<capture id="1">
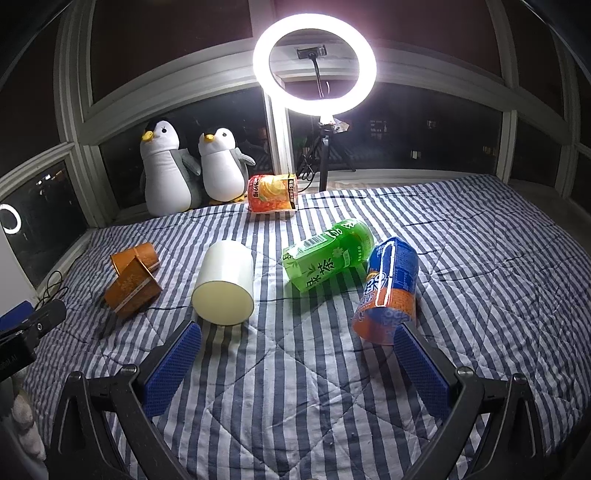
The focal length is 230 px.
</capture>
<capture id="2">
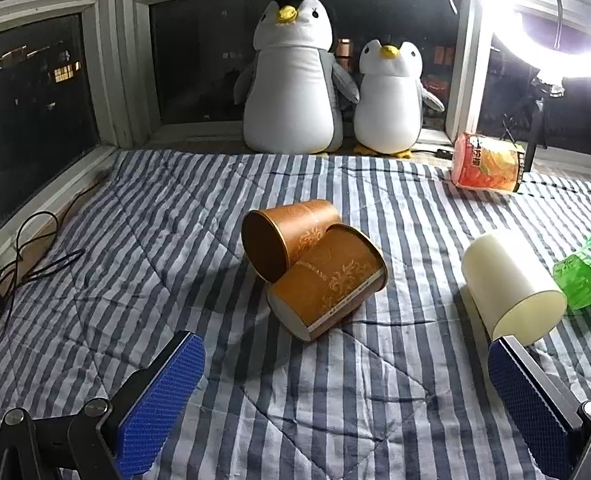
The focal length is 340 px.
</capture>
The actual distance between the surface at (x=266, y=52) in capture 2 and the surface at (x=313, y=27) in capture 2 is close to 9cm.
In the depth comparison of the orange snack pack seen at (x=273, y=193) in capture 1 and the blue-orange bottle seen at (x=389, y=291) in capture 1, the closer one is the blue-orange bottle.
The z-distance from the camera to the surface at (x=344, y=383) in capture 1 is 20cm.
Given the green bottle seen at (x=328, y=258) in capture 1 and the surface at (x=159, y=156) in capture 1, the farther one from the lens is the surface at (x=159, y=156) in capture 1.
